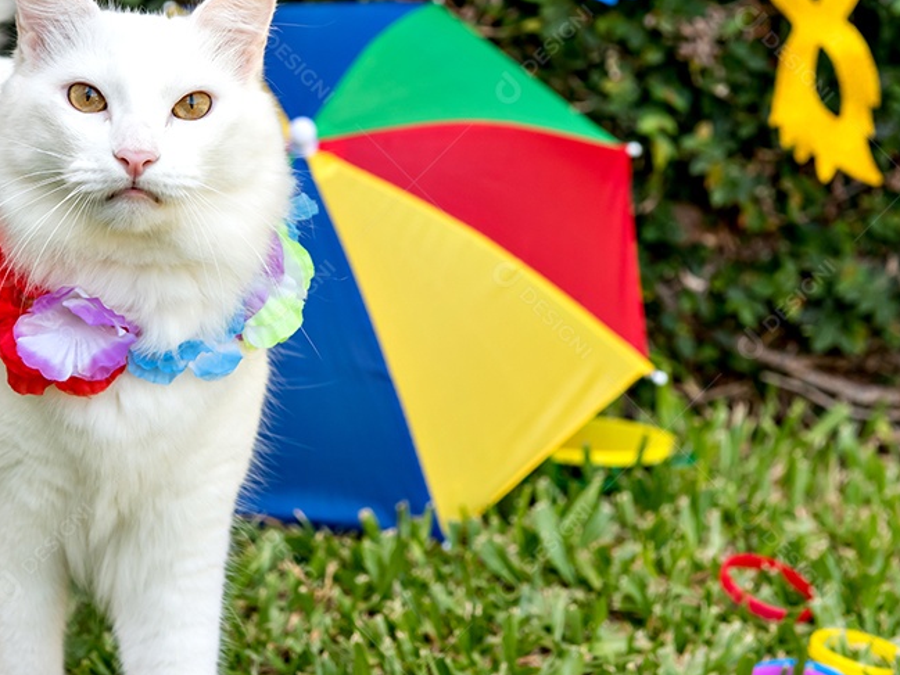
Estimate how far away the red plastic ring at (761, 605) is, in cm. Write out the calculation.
Opposite edges: (720, 569), (812, 613)
Physical size: about 22.2 cm
Size in the image = sqrt((812 - 720)^2 + (613 - 569)^2) = 102 px
Focal length: about 1410 px
Depth = focal length * physical size / size in the image = 1410 * 22.2 / 102 = 306.9 cm
